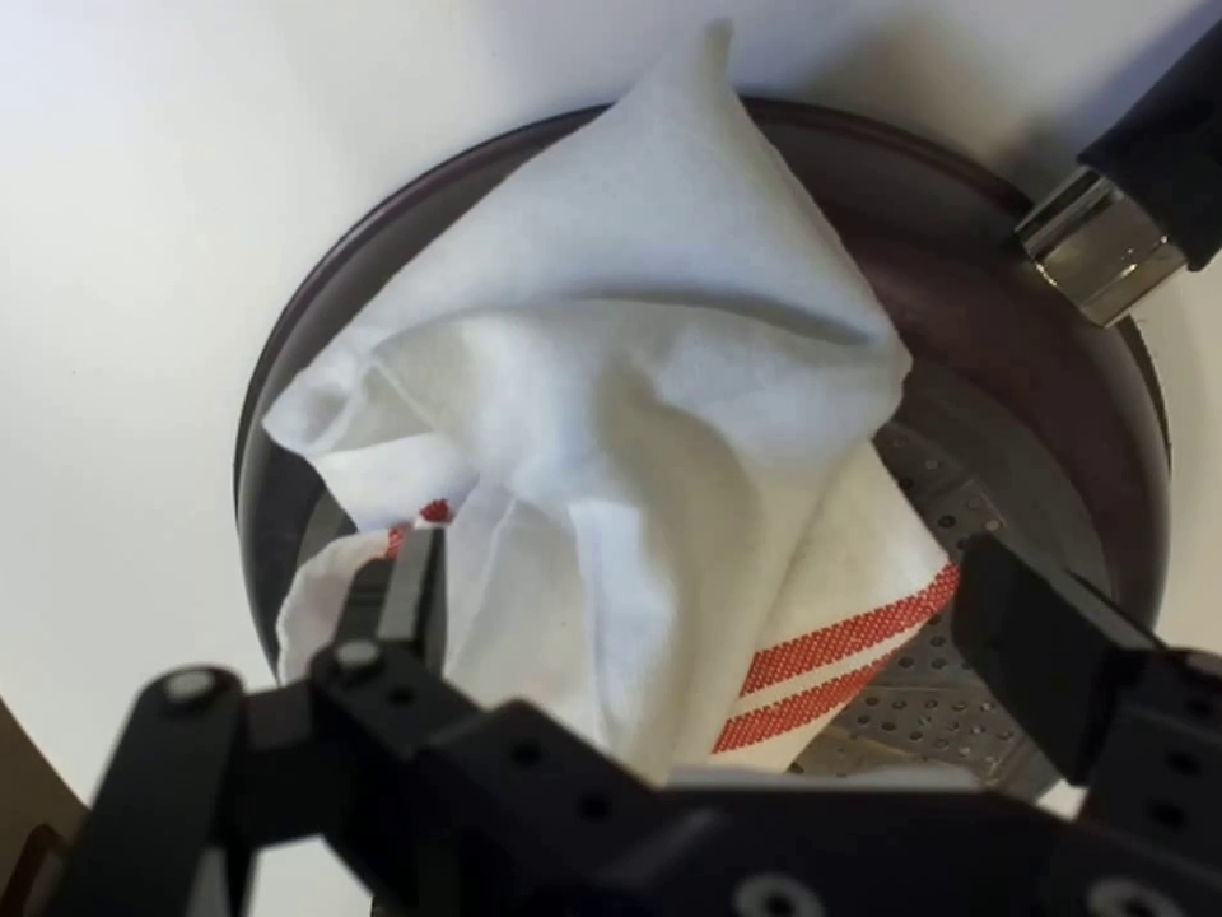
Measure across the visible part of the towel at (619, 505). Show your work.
Physical size ≈ 16.1 cm
Opposite edges: (425, 248), (802, 747)
Size in the image = √((802 − 425)² + (747 − 248)²) = 625 px
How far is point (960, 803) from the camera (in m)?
0.095
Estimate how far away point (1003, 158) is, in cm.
26.8
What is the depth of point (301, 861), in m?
0.439
